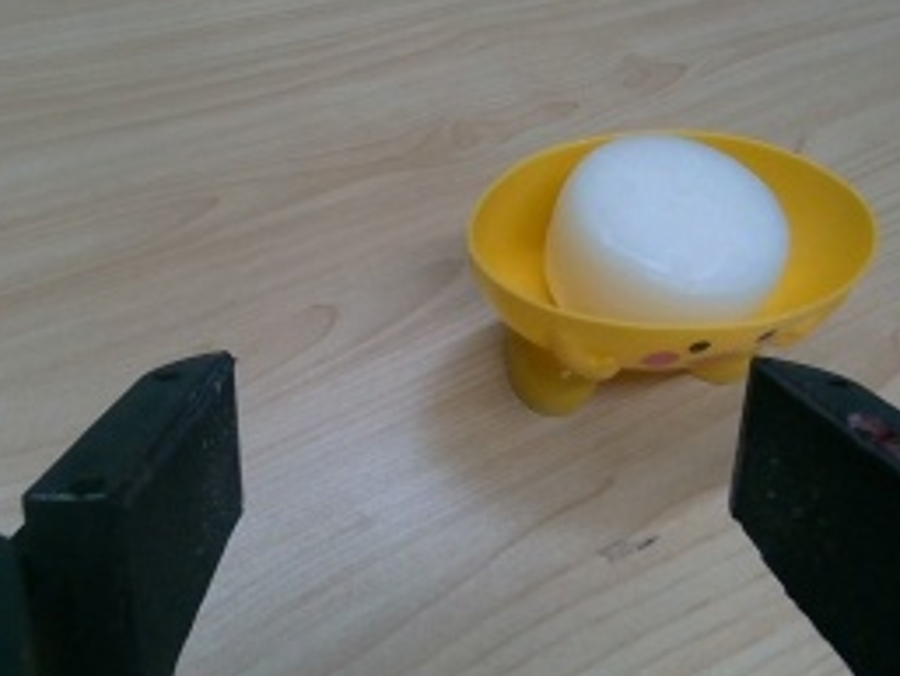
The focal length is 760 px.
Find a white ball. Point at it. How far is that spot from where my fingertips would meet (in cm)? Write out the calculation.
Where the fingertips would meet: at (478, 411), depth ~ 11.4 cm
White ball: at (667, 232), depth ~ 20.2 cm
Ahead = object depth - fingertip depth = 20.2 - 11.4 = 8.8 cm
Right of the fingertips ~ 5.8 cm
Down from the fingertips ~ -4.2 cm
Straight-line distance = sqrt(ahead**2 + right**2 + down**2) = sqrt(8.8**2 + 5.8**2 + (-4.2)**2) = 11.3 cm
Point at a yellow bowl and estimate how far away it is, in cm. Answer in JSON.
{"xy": [569, 352], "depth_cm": 20.6}
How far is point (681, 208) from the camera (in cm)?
20.6
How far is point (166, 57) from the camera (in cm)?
31.9
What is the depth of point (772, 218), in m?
0.209
